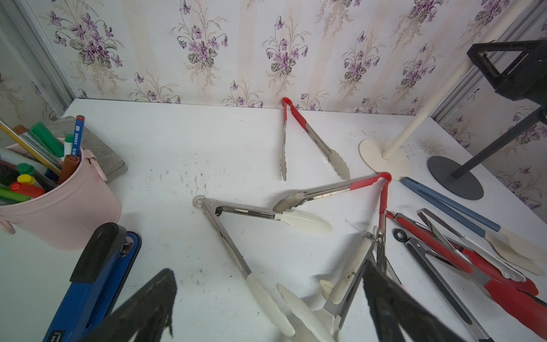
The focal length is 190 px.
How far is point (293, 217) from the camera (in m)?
0.354
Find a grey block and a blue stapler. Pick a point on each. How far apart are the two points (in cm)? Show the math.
Grey block: at (111, 162), depth ≈ 33.1 cm
Blue stapler: at (109, 254), depth ≈ 22.5 cm
Offset across the image ≈ 13.5 cm
Depth offset = 33.1 − 22.5 = 10.6 cm
Straight-line distance = √(offset across the image² + depth offset²) = √(13.5² + 10.6²) = 17.2 cm
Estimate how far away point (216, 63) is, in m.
0.482
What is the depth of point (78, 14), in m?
0.366
